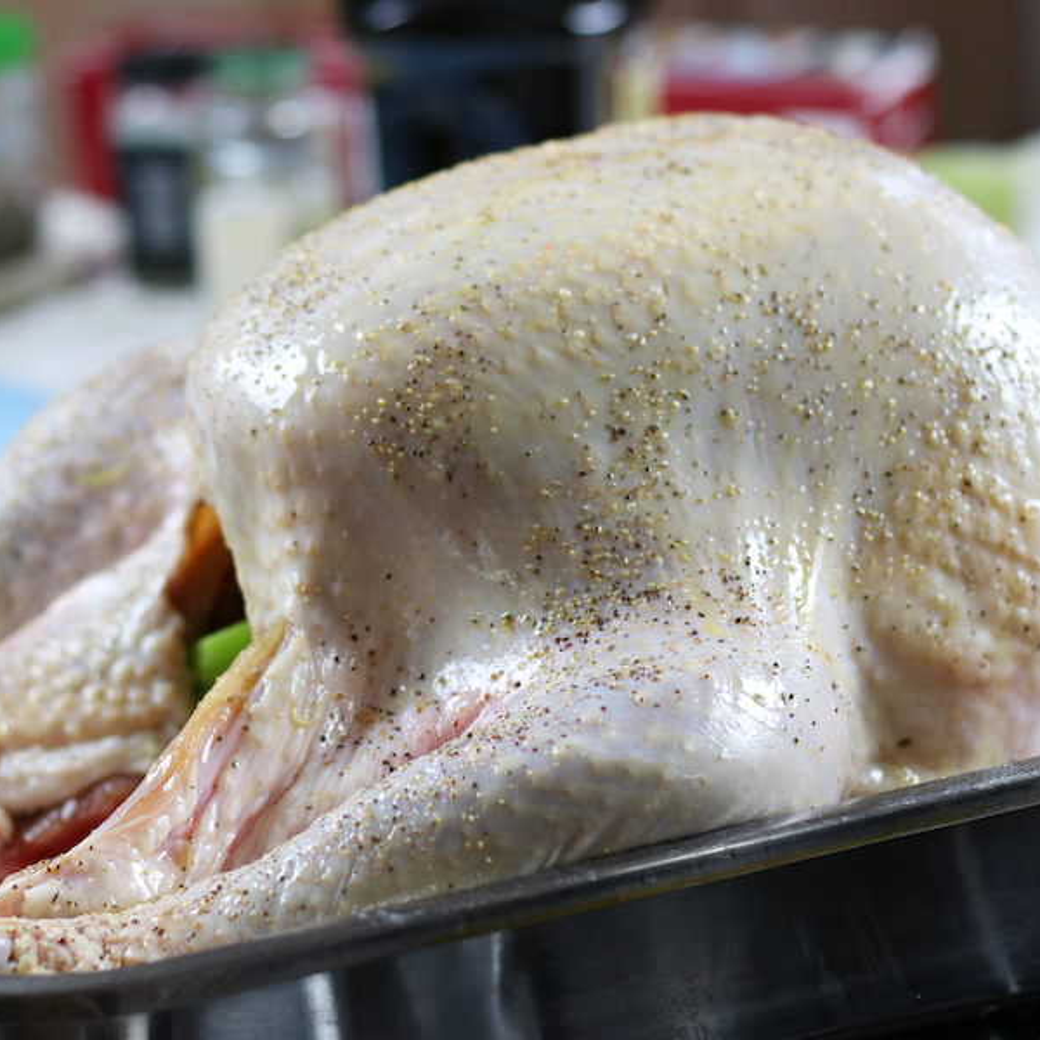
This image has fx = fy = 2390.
Do you know how wide the spice jar at (262, 165) is?
a. 33 mm b. 59 mm c. 19 mm d. 103 mm
b. 59 mm
Is the red container in background at (212, 37) nearer to the camera than the spice jar at (262, 165), or the other way round?
a. the red container in background b. the spice jar
b. the spice jar
How far does the spice jar at (262, 165) extend at its longest?
a. 77 mm b. 165 mm c. 113 mm d. 241 mm
c. 113 mm
How much length does the black pepper grinder at (160, 158) have?
a. 486 mm b. 226 mm c. 105 mm d. 1045 mm
c. 105 mm
Quick check: width of the black pepper grinder at (160, 158)?
a. 153 mm b. 74 mm c. 36 mm
c. 36 mm
Report the depth value at the black pepper grinder at (160, 158).
a. 1058 mm b. 737 mm
a. 1058 mm
Work out how far the spice jar at (262, 165) is from the black pepper grinder at (160, 158).
a. 64 mm b. 34 mm
a. 64 mm
